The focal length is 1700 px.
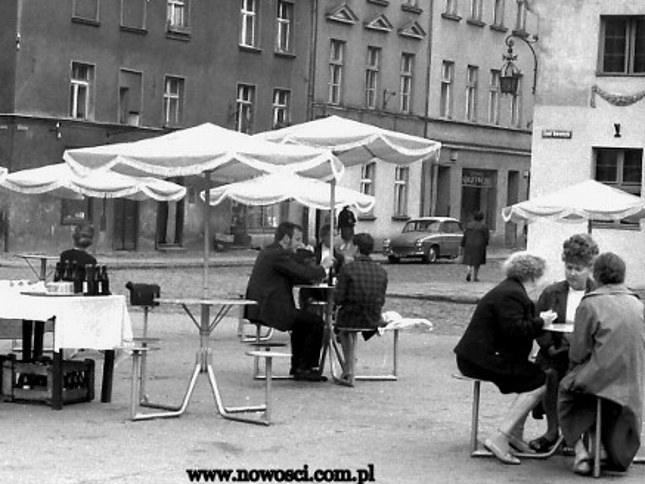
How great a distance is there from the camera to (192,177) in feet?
63.0

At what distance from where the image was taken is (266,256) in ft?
54.9

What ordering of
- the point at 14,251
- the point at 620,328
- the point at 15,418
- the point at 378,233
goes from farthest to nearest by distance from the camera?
the point at 378,233 > the point at 14,251 > the point at 15,418 > the point at 620,328

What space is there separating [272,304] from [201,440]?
13.0ft

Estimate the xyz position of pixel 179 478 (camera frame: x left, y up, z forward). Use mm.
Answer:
(922, -1526, 10979)

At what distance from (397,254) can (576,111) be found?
17.6 meters

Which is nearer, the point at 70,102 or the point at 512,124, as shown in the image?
the point at 70,102

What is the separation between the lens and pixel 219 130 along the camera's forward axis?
52.0ft

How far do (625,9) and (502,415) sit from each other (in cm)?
2084

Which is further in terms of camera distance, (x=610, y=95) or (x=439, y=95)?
(x=439, y=95)

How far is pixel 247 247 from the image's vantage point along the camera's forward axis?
52.9 m

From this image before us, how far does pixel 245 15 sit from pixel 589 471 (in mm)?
41847

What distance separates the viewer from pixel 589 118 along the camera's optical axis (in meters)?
34.9

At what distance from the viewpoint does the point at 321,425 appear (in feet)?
46.1

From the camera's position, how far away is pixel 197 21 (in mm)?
50174

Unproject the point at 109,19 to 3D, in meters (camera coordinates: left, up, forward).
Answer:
(5.85, 6.11, 46.75)

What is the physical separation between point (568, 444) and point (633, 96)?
2324 cm

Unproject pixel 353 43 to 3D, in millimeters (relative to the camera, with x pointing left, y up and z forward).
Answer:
(-1048, 6711, 57501)

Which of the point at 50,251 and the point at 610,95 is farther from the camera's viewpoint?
the point at 50,251

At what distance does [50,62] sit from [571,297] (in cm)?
3333

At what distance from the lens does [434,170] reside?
2431 inches

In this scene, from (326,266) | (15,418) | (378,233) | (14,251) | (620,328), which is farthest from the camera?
(378,233)

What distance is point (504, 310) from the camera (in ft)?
39.9
